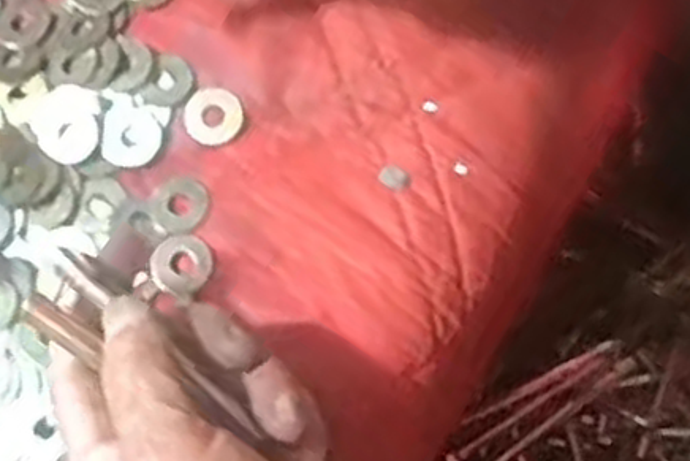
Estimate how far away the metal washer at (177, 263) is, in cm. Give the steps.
Edge pixels: (148, 266), (215, 266)
True size: about 2.4 cm
Apparent size = 215 - 148 = 67 px
Focal length: about 1080 px
Distance from the camera = focal length * true size / apparent size = 1080 * 2.4 / 67 = 38.7 cm
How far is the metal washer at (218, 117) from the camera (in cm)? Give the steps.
Edge pixels: (182, 117), (246, 117)
True size: about 2.4 cm
Apparent size = 246 - 182 = 64 px
Distance from the camera = focal length * true size / apparent size = 1080 * 2.4 / 64 = 40.5 cm
